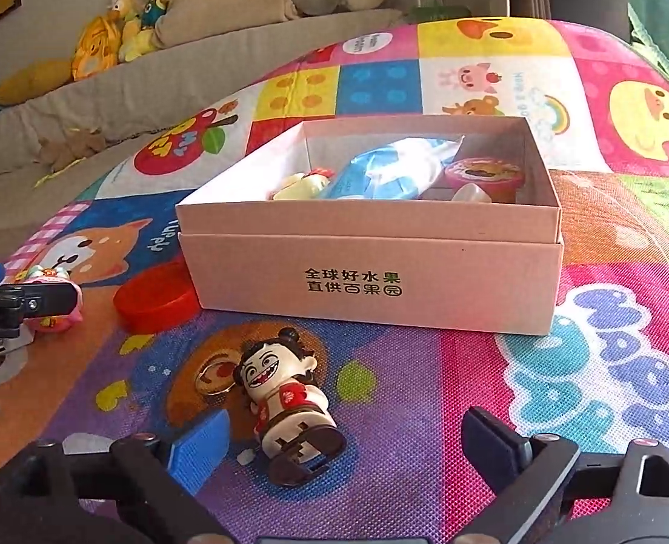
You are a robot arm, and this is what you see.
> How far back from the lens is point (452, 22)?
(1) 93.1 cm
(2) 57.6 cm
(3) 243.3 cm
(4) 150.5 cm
2
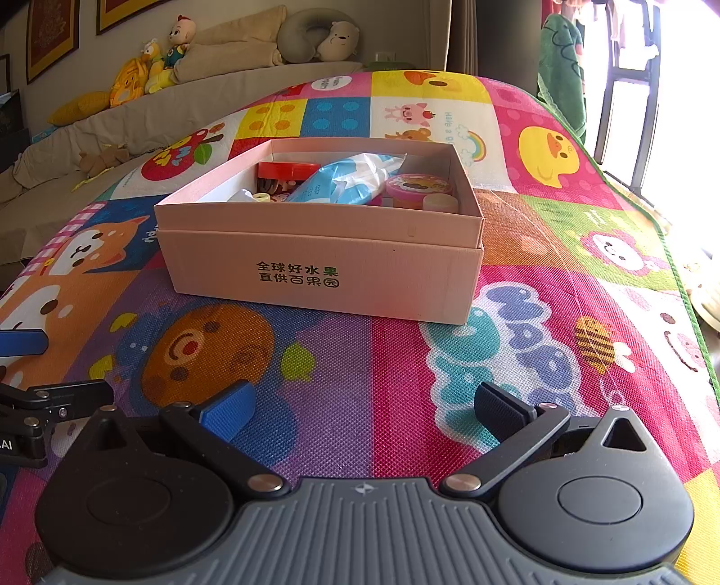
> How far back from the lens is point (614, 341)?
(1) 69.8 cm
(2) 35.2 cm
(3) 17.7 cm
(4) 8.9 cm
3
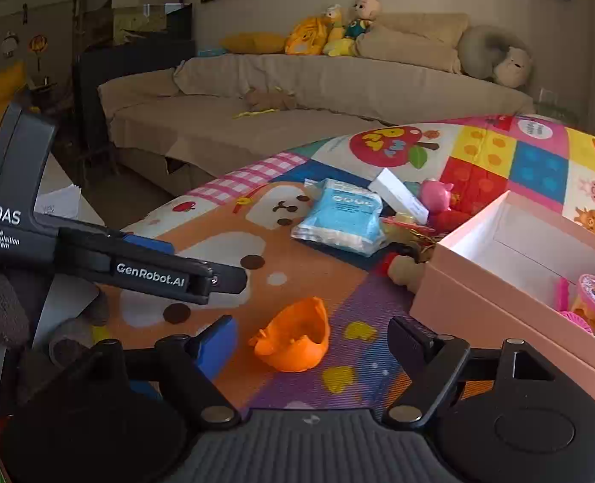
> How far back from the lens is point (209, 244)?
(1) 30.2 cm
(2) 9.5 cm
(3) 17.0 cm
1
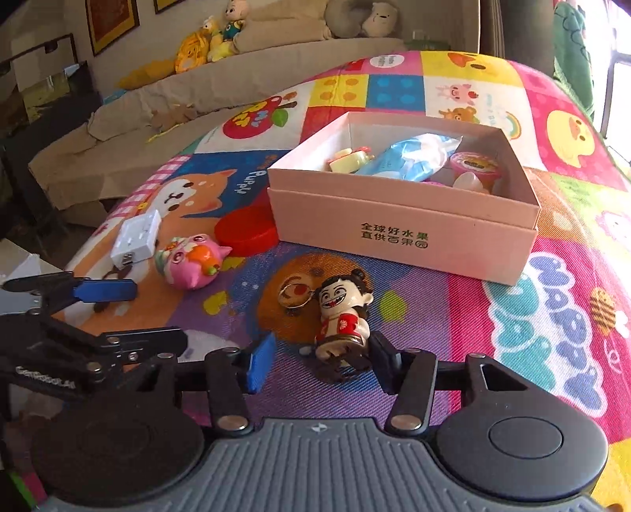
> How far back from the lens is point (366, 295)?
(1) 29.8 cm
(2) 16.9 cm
2
